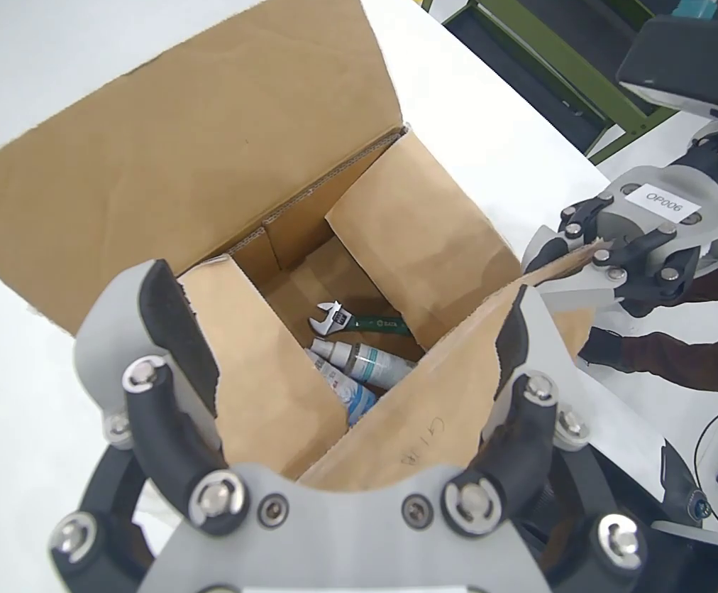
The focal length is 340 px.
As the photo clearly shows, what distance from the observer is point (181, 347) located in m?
0.097

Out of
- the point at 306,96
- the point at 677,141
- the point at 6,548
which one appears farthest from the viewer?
the point at 677,141

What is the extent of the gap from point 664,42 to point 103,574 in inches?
9.96

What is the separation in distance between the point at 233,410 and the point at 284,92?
223 mm

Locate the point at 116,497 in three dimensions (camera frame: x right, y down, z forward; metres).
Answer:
(-0.054, 0.045, 0.073)

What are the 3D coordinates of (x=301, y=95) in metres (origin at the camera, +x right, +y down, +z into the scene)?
(-0.040, -0.140, 0.224)

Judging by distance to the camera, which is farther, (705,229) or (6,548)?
(6,548)

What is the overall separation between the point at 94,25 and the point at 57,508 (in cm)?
150.4

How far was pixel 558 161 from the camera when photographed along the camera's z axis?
49.0 centimetres

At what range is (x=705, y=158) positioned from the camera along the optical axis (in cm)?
18.9

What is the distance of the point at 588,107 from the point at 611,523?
1360mm

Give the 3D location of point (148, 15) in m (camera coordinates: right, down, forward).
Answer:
(-0.753, -1.002, 1.067)

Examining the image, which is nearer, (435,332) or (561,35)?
(435,332)

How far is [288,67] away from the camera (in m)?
0.212

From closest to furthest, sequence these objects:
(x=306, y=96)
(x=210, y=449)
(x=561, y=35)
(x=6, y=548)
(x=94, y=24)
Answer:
1. (x=210, y=449)
2. (x=306, y=96)
3. (x=6, y=548)
4. (x=561, y=35)
5. (x=94, y=24)

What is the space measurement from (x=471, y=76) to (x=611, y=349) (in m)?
0.966

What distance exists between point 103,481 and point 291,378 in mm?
174

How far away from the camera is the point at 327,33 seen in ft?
0.698

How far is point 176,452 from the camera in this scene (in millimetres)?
69

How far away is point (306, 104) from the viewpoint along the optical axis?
0.750 feet

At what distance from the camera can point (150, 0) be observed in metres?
1.078

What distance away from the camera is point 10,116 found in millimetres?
952

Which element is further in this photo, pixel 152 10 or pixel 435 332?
pixel 152 10
